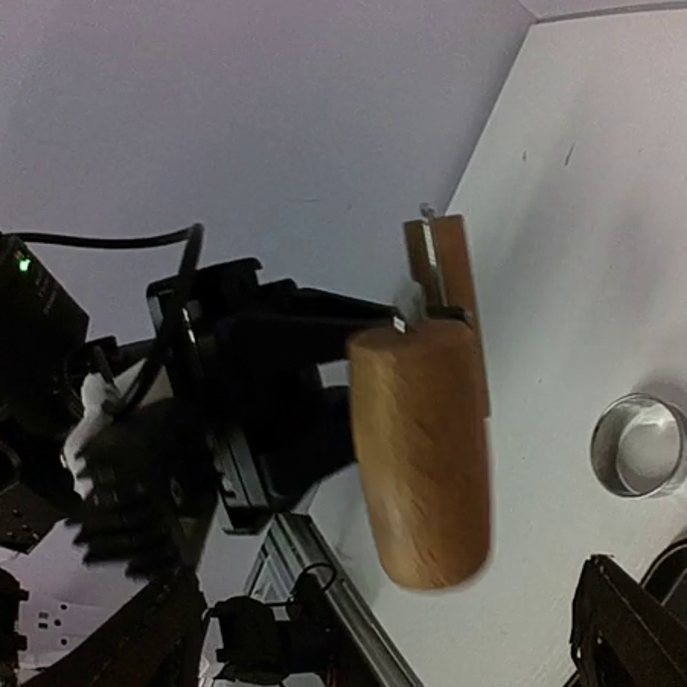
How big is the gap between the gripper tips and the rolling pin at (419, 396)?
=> 4.1 cm.
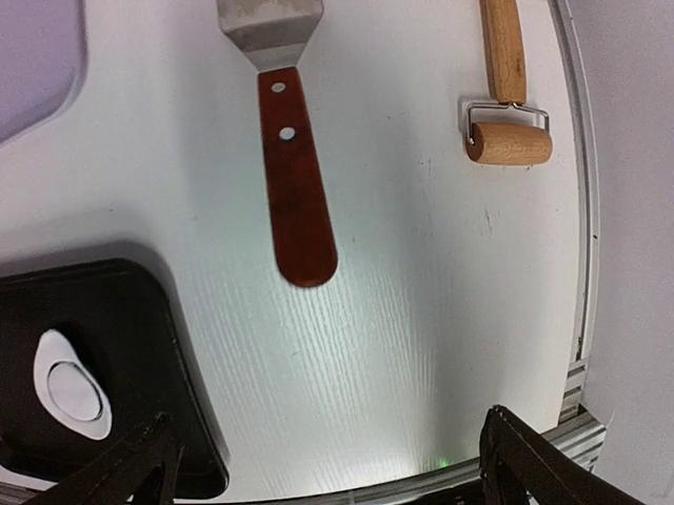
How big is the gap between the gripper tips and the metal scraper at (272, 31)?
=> 23.1 cm.
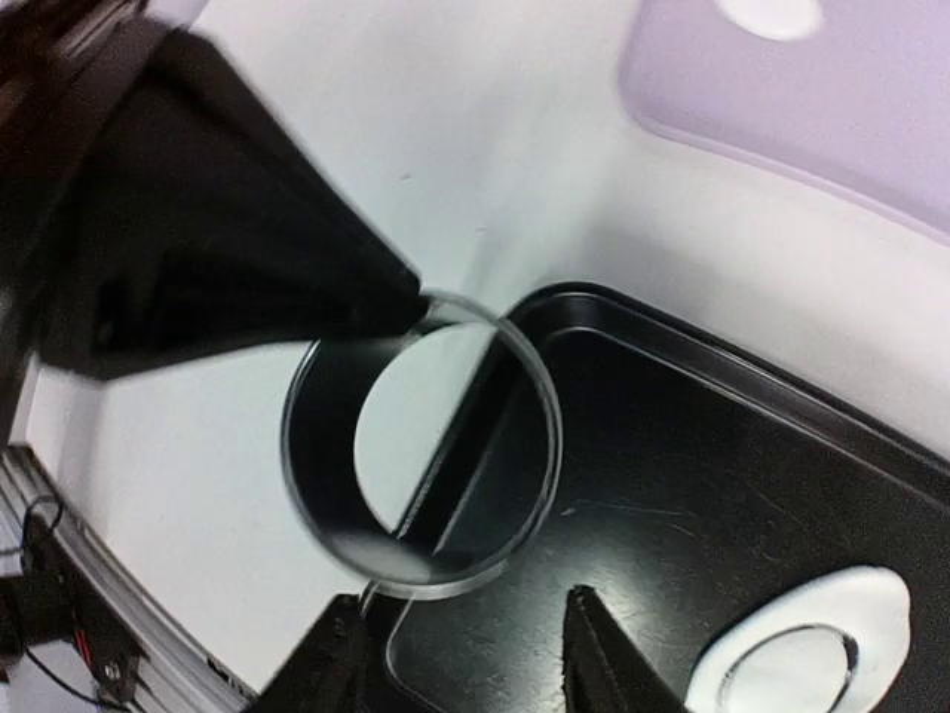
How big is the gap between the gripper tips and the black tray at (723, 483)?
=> 15.7 cm.
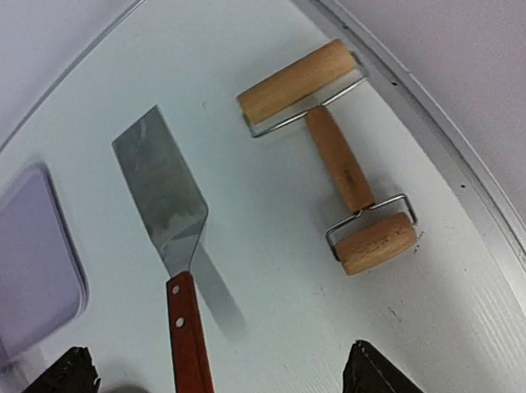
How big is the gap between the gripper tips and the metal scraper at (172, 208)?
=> 26.4 cm.
